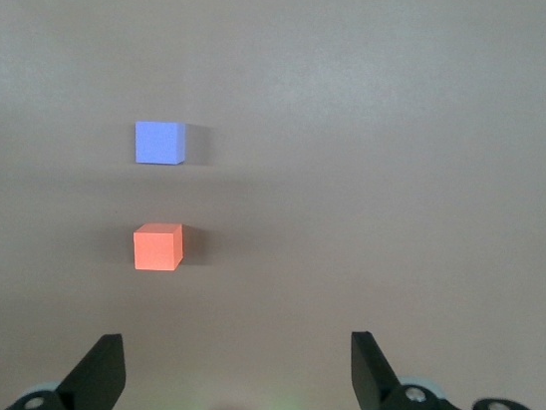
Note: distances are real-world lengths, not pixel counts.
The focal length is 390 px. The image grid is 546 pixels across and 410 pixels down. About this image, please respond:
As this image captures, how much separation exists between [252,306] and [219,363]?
0.425 feet

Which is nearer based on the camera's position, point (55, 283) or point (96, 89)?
point (96, 89)

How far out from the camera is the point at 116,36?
58.2cm

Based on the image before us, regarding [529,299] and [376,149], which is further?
[529,299]

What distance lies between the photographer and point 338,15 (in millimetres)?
574

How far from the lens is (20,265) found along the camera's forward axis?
0.666 meters

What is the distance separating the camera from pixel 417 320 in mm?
681

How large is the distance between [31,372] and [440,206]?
79.8 centimetres

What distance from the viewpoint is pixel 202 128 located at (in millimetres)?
612

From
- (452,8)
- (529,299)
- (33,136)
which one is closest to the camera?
(452,8)

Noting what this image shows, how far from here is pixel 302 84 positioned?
0.596m

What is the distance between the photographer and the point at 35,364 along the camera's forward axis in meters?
0.710

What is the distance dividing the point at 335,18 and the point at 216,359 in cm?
60.9

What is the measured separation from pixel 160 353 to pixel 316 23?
2.039 feet

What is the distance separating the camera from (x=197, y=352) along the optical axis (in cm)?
70.0

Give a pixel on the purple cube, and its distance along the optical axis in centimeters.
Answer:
[159,143], 55.3 centimeters

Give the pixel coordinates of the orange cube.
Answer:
(157,246)

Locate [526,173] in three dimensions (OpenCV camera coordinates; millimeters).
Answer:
(407, -51, 624)

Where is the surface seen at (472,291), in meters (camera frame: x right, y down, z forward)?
(0.343, 0.149, 0.669)
